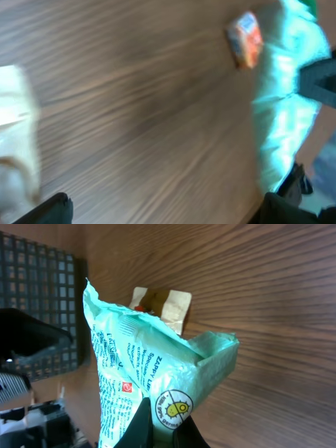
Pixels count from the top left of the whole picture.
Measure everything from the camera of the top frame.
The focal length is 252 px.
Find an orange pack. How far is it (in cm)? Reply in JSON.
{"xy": [246, 40], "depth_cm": 39.6}
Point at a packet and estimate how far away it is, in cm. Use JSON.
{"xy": [288, 93], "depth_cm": 17.1}
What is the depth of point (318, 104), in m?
0.188
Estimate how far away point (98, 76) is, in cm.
26.8
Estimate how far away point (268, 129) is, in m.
0.168
